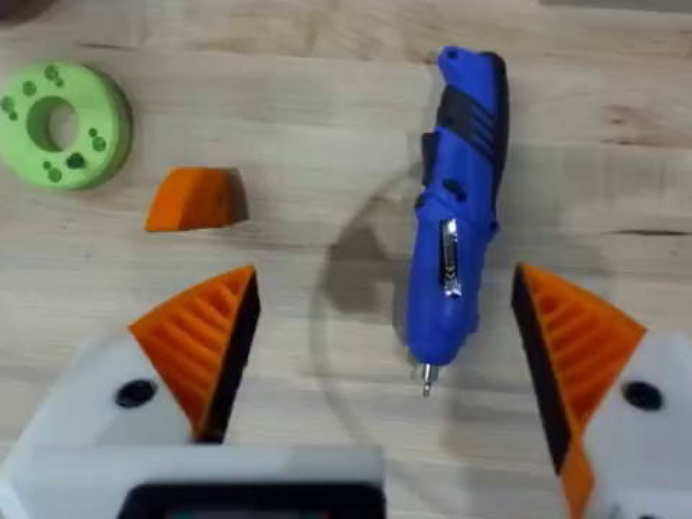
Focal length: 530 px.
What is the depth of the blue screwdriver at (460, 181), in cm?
33.3
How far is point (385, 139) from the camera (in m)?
0.365
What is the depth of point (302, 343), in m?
0.381
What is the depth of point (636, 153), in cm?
35.6
